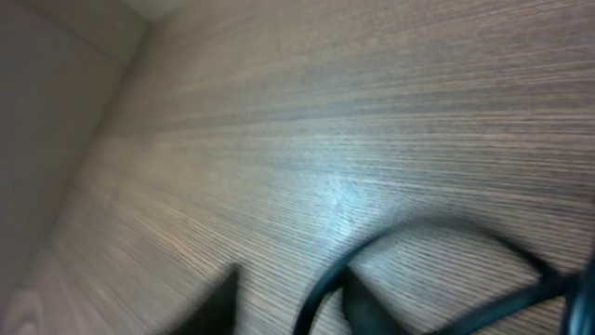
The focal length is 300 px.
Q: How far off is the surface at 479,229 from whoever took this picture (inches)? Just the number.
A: 5.5
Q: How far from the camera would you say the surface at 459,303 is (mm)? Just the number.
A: 133
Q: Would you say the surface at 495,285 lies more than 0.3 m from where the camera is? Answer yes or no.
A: no
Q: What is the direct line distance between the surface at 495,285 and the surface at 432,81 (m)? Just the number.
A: 0.116
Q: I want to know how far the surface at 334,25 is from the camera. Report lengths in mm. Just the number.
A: 260
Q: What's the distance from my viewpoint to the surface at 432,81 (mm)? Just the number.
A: 182
